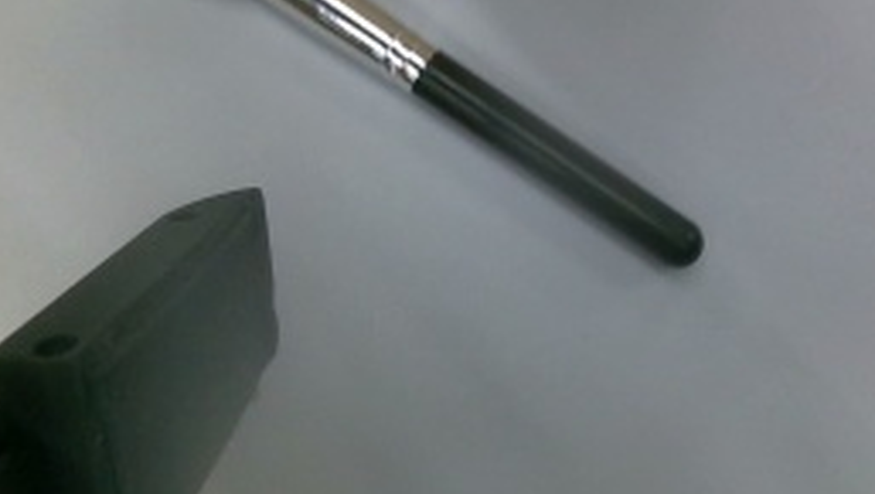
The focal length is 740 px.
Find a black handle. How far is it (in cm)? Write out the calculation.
Pixel: (454, 90)
Edge pixels: (427, 72), (698, 254)
Apparent span = √((698 - 427)² + (254 - 72)²) = 326 px
Physical span ≈ 7.3 cm
Distance from the camera = focal length × physical span / apparent span = 740 × 7.3 / 326 = 16.6 cm
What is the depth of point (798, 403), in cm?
17.4
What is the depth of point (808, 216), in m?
0.18
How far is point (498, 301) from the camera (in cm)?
17.4
